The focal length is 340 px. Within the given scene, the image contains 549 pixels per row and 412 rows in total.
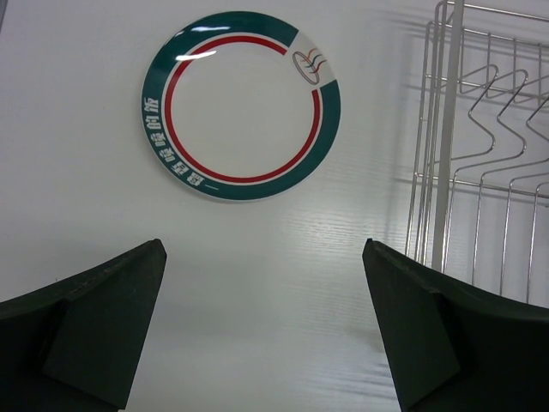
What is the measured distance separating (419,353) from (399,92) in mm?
335

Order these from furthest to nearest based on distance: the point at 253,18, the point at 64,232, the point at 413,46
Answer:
1. the point at 413,46
2. the point at 253,18
3. the point at 64,232

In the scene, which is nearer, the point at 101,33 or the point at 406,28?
the point at 101,33

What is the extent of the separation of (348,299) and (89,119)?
0.320 meters

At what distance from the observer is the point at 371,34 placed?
375mm

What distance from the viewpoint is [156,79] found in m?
0.338

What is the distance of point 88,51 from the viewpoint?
34.8 cm

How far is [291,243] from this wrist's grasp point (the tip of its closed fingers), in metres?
0.194

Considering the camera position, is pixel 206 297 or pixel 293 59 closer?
pixel 206 297

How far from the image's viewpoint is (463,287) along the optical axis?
0.299ft

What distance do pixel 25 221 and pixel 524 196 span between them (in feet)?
1.707

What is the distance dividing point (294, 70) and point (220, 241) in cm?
19.5

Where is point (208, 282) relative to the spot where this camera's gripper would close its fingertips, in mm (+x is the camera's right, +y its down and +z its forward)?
(-61, 57, 182)

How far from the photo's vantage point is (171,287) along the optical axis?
328mm

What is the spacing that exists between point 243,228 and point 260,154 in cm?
7.8

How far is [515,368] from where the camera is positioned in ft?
0.194

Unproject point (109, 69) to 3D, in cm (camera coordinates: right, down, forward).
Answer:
(-17.5, -14.2, 34.7)

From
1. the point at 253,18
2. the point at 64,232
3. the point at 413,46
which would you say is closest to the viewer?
the point at 64,232

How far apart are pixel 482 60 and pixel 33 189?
0.502 metres

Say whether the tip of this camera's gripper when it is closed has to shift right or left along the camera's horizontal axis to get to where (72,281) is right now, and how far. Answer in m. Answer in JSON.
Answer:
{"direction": "left", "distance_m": 0.052}

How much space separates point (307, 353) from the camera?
33.0 cm

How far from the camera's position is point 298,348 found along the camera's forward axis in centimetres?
33.0

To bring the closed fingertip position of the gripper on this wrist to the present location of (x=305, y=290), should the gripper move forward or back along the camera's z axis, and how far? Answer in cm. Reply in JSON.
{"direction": "forward", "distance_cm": 18.8}

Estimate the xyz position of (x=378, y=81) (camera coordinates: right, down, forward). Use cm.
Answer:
(11.1, -13.7, 36.9)

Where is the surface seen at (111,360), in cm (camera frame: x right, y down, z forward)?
(-5.1, 4.8, 10.3)

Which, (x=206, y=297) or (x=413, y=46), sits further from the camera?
(x=413, y=46)

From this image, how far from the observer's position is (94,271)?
105mm
